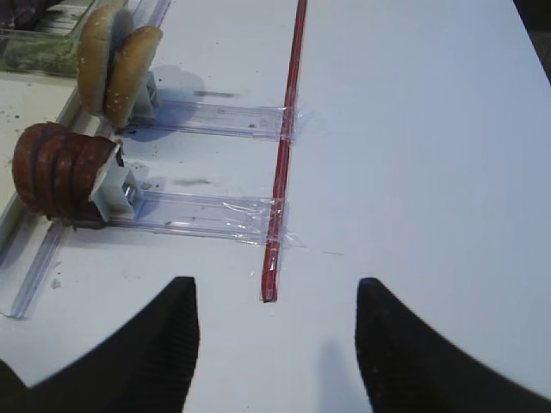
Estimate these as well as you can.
**In which lateral direction, left or right, does the meat patties near x=56, y=168 sit relative to the gripper?**
I'd say left.

**What is the remaining forward travel for the fingers to reach the meat patties near x=56, y=168 (mm)?**
174 millimeters from the fingertips.

